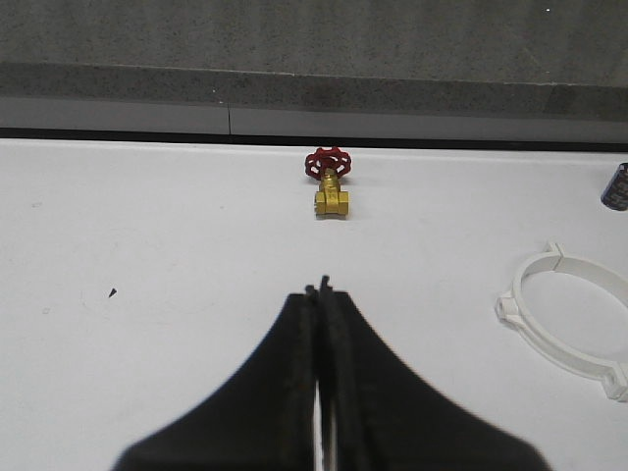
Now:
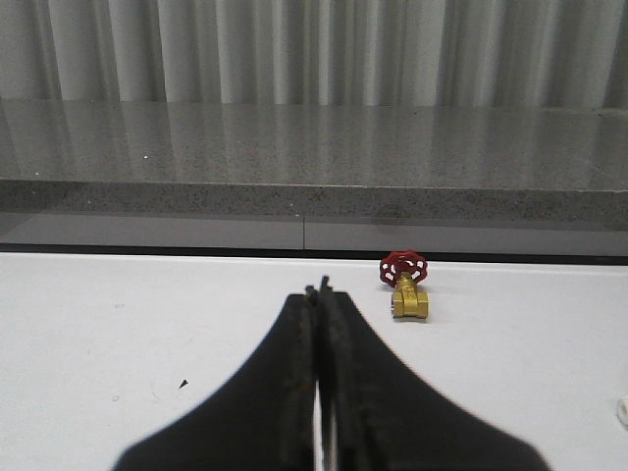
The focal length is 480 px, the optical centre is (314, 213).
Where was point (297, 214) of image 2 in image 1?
[221, 101]
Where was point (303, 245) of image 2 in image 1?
[229, 131]
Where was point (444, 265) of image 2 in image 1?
[366, 152]
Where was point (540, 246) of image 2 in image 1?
[460, 134]
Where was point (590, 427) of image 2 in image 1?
[471, 321]
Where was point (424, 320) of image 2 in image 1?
[344, 217]
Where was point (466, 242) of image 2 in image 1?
[392, 130]
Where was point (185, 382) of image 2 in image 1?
[114, 290]
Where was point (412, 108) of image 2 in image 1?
out of view
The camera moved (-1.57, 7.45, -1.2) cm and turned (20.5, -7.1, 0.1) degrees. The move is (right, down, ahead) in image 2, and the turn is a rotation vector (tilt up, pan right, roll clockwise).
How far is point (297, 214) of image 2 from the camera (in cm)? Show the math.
Same point in image 1: (221, 101)
Lens distortion: small
Without the rotation = (221, 101) rotated by (-20.5, 7.1, -0.1) degrees = (283, 276)
Disparity in y = 276 − 214 = 62 px
Pixels from centre = 276 − 213 = 63 px
Depth = (focal length × move down − pixels from centre × move ahead) ÷ disparity = (480 × 7.45 − 63 × (-1.2)) ÷ 62 = (3576 − (-75.6)) ÷ 62 = 3651.6 ÷ 62 = 58.9 cm
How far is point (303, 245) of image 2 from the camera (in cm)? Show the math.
Same point in image 1: (229, 131)
Lens distortion: small
Without the rotation = (229, 131) rotated by (-20.5, 7.1, -0.1) degrees = (290, 305)
Disparity in y = 305 − 245 = 60 px
Pixels from centre = 305 − 213 = 92 px
Depth = (focal length × move down − pixels from centre × move ahead) ÷ disparity = (480 × 7.45 − 92 × (-1.2)) ÷ 60 = (3576 − (-110.4)) ÷ 60 = 3686.4 ÷ 60 = 61.4 cm
